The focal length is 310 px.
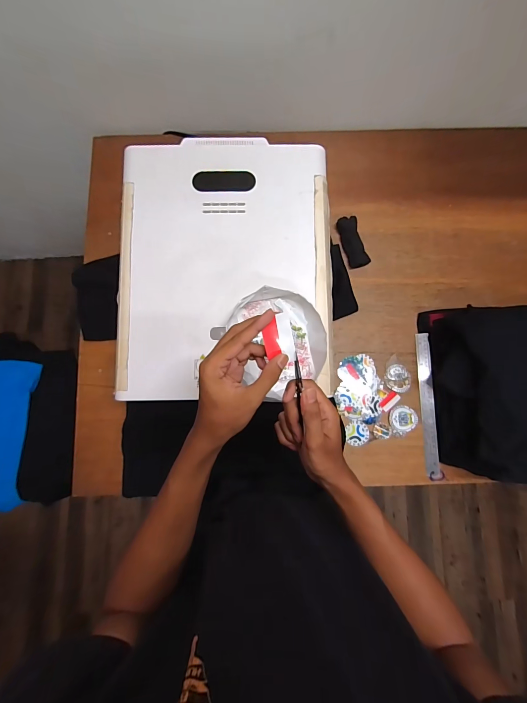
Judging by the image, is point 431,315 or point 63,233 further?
point 63,233

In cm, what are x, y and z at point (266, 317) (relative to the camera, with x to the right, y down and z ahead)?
(0.4, -3.7, 33.8)

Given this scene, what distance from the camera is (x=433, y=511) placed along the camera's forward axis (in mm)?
1426

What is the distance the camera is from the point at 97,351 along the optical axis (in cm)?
73.4

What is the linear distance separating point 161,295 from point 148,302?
0.03m

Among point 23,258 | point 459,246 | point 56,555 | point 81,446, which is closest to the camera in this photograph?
point 81,446

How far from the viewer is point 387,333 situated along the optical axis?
753 millimetres

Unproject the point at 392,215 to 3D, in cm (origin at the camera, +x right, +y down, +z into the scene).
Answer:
(32.5, -34.3, 78.3)

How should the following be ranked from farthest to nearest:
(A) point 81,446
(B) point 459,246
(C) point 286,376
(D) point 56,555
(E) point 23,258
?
1. (E) point 23,258
2. (D) point 56,555
3. (B) point 459,246
4. (A) point 81,446
5. (C) point 286,376

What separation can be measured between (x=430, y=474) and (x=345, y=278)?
492 mm

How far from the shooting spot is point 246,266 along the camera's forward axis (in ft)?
1.96

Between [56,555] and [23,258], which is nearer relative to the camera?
[56,555]

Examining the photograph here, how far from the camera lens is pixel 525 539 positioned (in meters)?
1.45

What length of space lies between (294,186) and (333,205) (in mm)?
210

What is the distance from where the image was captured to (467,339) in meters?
0.62

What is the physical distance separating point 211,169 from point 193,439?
1.741 feet

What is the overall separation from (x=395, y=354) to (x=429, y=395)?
121mm

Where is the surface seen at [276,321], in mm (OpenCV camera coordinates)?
(14, -34, 351)

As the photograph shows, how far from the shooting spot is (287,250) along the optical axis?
597 millimetres

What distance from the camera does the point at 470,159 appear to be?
809mm

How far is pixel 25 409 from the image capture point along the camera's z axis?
87.1 cm

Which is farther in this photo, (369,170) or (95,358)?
(369,170)

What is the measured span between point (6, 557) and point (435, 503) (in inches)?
78.08
